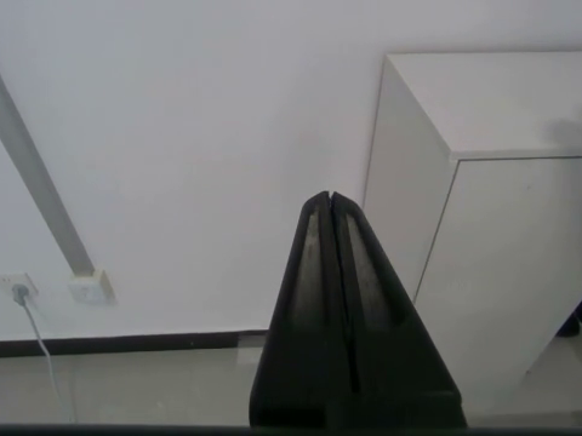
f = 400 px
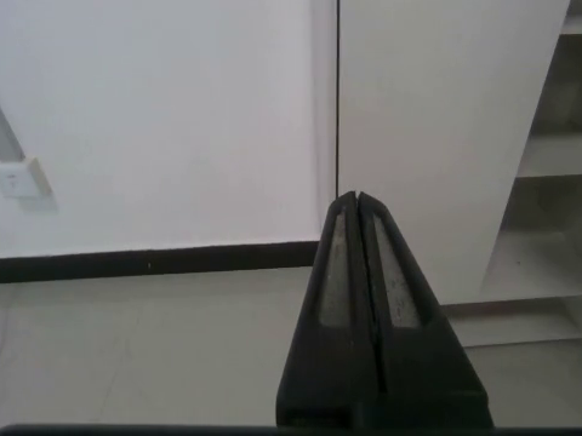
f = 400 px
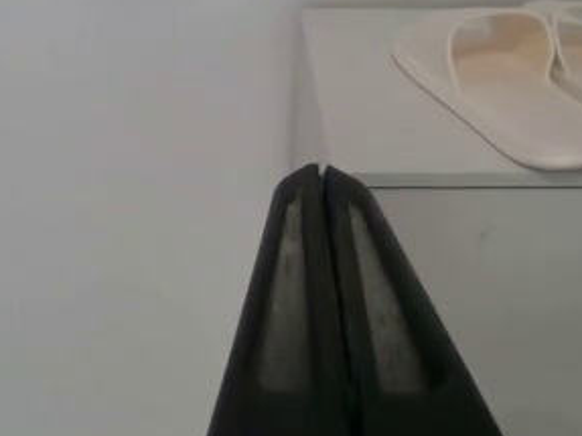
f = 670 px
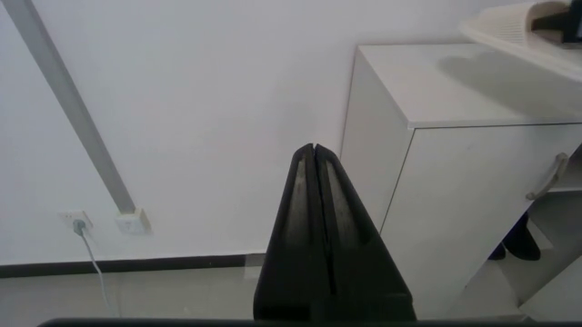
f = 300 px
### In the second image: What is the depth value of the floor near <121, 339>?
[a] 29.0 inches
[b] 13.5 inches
a

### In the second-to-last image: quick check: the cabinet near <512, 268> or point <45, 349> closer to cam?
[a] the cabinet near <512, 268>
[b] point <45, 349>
a

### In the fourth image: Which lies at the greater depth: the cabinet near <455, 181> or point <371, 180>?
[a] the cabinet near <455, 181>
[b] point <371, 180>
b

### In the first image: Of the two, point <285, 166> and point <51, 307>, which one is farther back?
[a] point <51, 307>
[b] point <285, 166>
a

